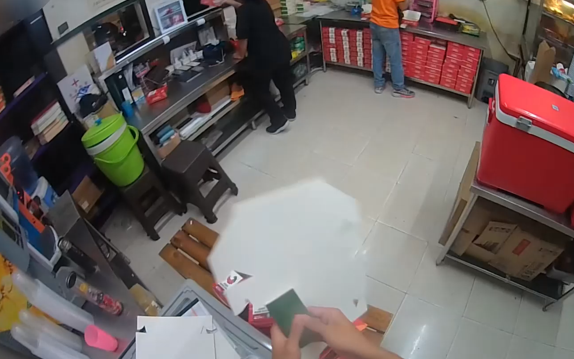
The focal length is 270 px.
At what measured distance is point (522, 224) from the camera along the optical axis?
2.948ft

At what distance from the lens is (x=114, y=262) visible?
152.2 centimetres

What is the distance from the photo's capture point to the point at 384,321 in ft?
3.012

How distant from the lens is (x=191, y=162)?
5.808 ft

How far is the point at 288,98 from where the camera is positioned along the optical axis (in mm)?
2587

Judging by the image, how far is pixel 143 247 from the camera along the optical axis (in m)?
1.983

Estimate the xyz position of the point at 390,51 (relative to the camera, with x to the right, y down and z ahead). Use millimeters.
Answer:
(1041, -1324, 2437)

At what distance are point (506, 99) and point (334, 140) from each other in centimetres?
169.6

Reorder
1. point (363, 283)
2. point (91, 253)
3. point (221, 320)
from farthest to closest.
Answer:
point (91, 253) > point (221, 320) > point (363, 283)

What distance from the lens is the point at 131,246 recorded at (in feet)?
6.530

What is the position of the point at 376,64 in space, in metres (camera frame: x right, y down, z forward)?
(0.949, -1.242, 2.655)

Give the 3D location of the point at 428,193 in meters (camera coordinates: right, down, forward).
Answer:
(1.058, 0.111, 1.861)

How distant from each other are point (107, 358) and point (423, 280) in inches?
65.42

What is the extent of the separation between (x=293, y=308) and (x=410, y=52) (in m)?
2.873

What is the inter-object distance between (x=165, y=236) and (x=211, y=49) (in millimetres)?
1754

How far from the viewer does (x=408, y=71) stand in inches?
103.41

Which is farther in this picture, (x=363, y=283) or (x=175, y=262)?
(x=175, y=262)

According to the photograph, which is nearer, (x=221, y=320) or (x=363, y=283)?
(x=363, y=283)

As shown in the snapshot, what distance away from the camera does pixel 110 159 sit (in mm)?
1598

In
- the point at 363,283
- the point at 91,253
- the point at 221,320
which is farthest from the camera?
the point at 91,253

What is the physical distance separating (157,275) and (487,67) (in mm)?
3777

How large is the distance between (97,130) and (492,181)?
2184 millimetres
